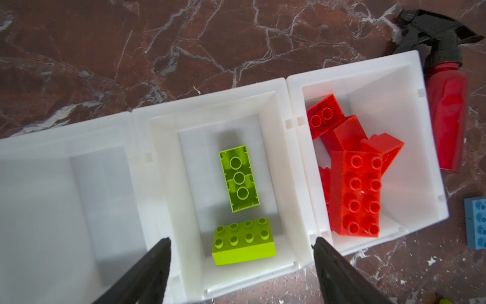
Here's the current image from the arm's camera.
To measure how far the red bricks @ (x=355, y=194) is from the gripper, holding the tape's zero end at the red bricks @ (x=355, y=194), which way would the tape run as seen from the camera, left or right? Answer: Left.
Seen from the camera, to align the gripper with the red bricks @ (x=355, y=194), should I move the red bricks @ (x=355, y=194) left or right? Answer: Left.
